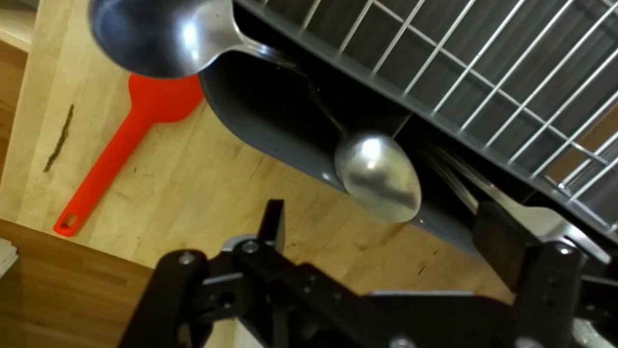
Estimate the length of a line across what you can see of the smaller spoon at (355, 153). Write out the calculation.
Physical size ≈ 2.9 cm
Edge pixels: (335, 172), (379, 132)
Apparent size = √((379 − 335)² + (172 − 132)²) = 59 px
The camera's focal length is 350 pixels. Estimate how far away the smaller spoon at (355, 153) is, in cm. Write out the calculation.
Distance = focal length × physical size / apparent size = 350 × 2.9 / 59 = 17.2 cm
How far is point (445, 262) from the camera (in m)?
0.437
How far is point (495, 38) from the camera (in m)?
0.264
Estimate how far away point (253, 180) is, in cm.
36.0
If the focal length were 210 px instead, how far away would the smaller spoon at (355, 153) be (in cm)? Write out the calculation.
Distance = focal length × physical size / apparent size = 210 × 2.9 / 59 = 10.3 cm
